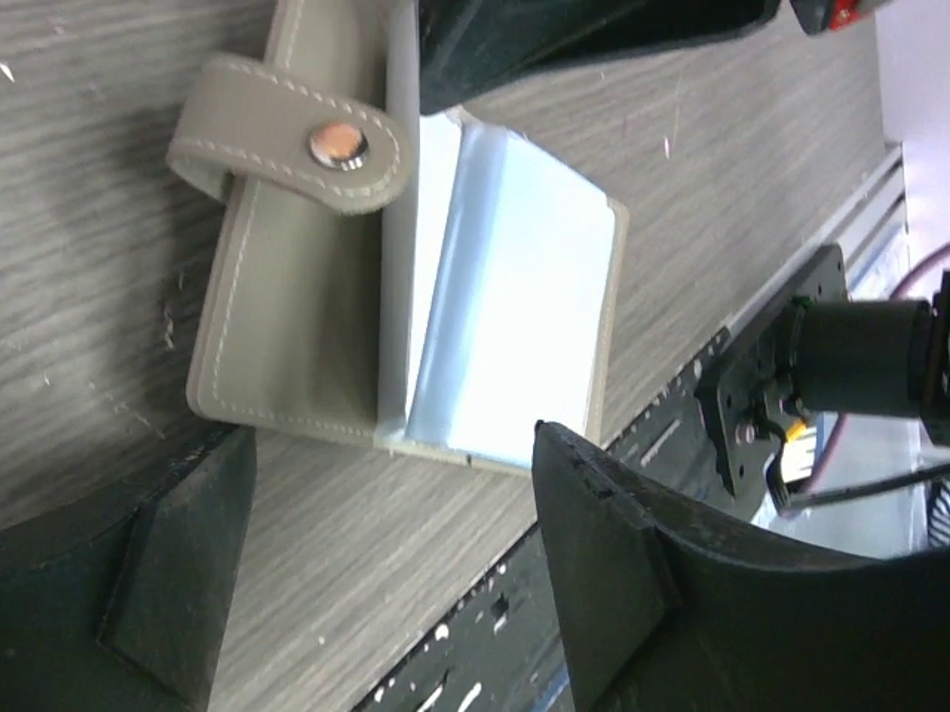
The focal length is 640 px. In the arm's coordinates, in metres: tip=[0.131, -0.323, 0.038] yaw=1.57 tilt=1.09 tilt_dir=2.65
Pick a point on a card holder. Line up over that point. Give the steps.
Card holder: pixel (294, 330)
Going straight down, the gripper lands at: (369, 434)
Offset right in the picture ≈ -0.025 m
Offset up in the picture ≈ 0.024 m
Picture right, in the arm's axes = (cos(yaw), sin(yaw)) = (cos(1.57), sin(1.57)) = (0.001, 1.000)
Picture up, in the arm's axes = (-sin(yaw), cos(yaw)) = (-1.000, 0.001)
Move = offset right * picture right + offset up * picture up = -0.025 * (0.001, 1.000) + 0.024 * (-1.000, 0.001) = (-0.024, -0.025) m
New position = tip + move = (0.131, -0.323) + (-0.024, -0.025) = (0.107, -0.348) m
Distance to move = sqrt((-0.024)^2 + (-0.025)^2) = 0.035 m
Lined up already (within 0.02 m)? 0.035 >= 0.02, so no
